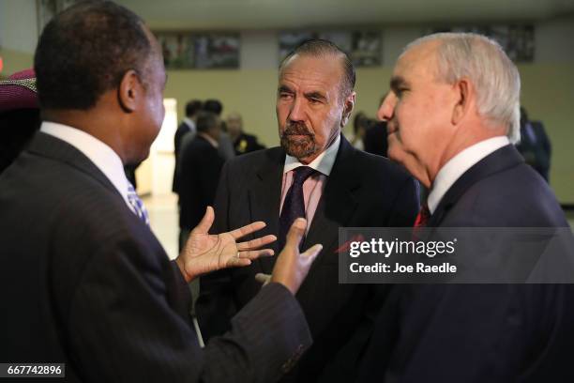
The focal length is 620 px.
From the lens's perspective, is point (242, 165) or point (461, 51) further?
point (242, 165)

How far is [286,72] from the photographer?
7.02ft

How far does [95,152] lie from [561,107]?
12.9m

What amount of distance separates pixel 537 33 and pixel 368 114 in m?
3.77

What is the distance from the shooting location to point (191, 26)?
12.9 meters

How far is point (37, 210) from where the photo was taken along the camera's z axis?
111 cm

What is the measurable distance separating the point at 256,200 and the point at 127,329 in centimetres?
106

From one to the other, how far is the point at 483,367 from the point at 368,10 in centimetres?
1101

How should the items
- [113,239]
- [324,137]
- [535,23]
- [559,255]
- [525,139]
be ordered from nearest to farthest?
[113,239] → [559,255] → [324,137] → [525,139] → [535,23]

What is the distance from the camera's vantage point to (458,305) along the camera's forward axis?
47.2 inches

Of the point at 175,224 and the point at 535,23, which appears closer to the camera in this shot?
the point at 175,224

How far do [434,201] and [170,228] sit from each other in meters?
8.62

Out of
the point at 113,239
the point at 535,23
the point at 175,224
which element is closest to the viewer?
the point at 113,239

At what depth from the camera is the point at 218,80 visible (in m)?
13.8

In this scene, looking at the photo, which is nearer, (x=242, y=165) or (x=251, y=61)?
(x=242, y=165)

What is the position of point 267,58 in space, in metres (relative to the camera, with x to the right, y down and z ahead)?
(-0.42, -2.90, 13.55)

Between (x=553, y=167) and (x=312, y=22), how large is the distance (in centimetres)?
564

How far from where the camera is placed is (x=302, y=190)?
6.94ft

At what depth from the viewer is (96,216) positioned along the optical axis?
1105 mm

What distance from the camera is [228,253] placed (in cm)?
174

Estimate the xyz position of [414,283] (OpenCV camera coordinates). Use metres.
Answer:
(0.26, 0.19, 1.28)

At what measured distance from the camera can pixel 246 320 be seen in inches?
51.5

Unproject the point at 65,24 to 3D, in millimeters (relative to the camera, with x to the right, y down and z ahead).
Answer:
(-418, -314, 1170)
